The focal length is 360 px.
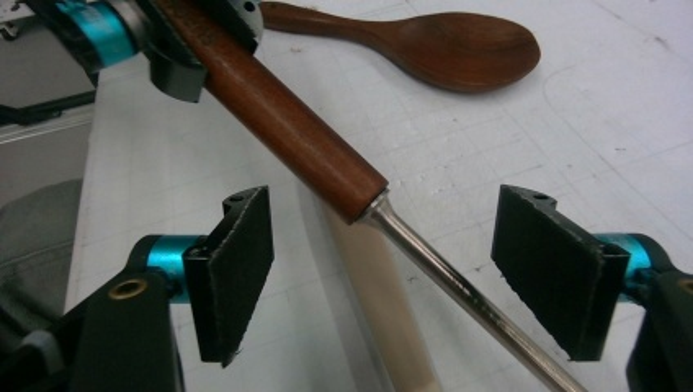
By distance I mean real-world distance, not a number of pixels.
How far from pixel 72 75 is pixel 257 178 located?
1718 millimetres

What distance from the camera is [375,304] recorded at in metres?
0.138

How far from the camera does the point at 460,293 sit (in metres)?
0.085

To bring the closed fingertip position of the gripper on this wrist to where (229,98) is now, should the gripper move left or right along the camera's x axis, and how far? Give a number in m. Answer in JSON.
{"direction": "left", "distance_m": 0.044}

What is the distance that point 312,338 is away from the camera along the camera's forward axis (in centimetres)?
14.6

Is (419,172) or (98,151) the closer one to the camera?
(419,172)

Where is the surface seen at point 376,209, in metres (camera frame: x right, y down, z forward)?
(0.007, 0.003, 0.081)

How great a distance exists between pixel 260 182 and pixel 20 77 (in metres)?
1.885

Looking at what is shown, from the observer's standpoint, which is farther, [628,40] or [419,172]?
[628,40]

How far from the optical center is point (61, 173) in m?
1.141

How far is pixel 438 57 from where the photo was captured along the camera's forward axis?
23.2 cm

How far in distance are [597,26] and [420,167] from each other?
185 mm

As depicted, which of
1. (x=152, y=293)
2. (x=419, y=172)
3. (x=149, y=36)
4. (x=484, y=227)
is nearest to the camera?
(x=152, y=293)

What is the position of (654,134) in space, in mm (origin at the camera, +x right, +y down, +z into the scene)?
(168, -34, 192)

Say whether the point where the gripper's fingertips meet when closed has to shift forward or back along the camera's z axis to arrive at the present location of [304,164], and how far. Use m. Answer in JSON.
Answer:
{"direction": "back", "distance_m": 0.019}

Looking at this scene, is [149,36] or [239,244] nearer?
[239,244]

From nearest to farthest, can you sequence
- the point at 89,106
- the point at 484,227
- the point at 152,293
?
the point at 152,293
the point at 484,227
the point at 89,106

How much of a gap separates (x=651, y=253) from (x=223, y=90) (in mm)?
113

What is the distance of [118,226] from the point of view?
18.7 cm

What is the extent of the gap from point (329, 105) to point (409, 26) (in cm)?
8.4

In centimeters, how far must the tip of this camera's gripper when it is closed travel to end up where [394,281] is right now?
4.1

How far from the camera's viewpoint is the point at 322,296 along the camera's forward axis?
15.6cm

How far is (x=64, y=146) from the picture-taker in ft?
3.985

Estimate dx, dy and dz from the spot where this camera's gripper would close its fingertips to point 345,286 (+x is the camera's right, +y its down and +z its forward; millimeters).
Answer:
(-9, 32, 46)

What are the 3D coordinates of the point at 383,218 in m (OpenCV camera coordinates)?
(0.009, 0.005, 0.082)

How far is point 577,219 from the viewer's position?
0.547ft

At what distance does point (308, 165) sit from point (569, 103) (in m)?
0.193
